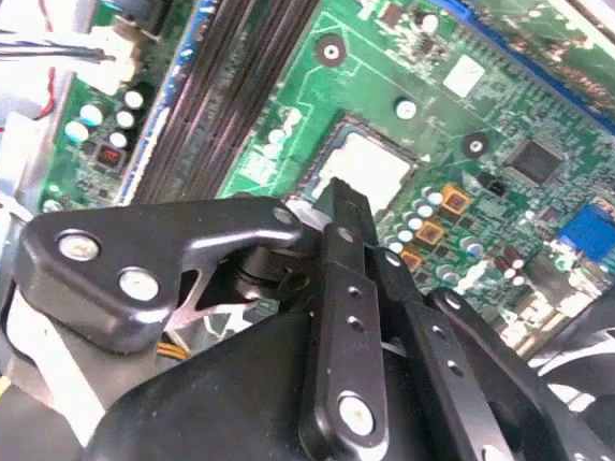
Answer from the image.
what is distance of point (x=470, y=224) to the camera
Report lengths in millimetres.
204 millimetres
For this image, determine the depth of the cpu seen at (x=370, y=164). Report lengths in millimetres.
181 millimetres
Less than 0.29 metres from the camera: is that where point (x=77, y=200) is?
yes
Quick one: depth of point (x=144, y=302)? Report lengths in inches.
2.8 inches
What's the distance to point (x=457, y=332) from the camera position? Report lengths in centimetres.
11.1 centimetres
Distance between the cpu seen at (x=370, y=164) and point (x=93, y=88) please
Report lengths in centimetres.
11.5 centimetres
